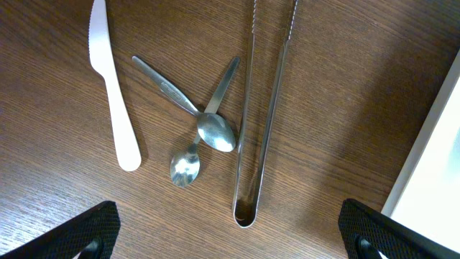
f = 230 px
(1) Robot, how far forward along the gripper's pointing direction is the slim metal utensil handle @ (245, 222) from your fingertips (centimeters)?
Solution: 10
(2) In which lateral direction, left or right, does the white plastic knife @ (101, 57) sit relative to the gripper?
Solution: left
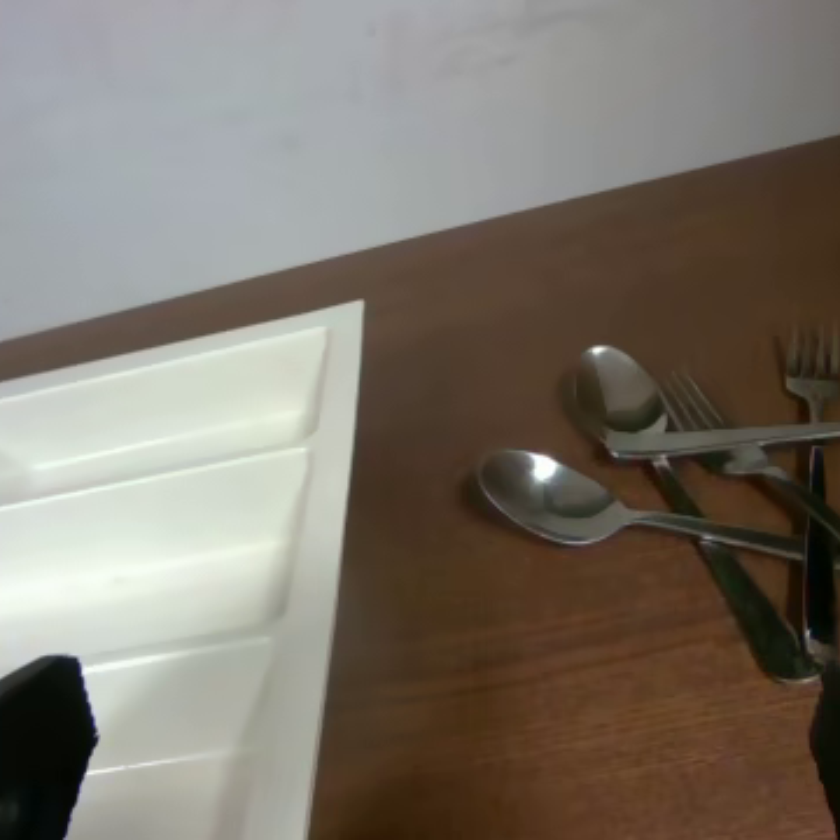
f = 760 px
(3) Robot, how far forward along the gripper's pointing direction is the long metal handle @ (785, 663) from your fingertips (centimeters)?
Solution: 13
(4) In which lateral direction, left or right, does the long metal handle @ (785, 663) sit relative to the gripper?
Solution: right
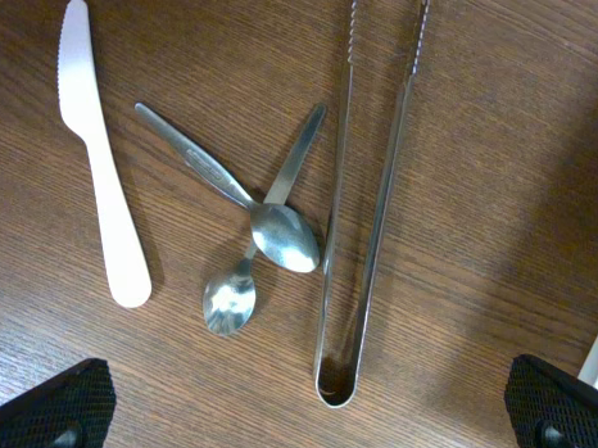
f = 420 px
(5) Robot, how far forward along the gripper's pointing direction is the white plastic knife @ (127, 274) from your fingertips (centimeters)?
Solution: 12
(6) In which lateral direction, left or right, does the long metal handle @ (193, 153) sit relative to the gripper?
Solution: left
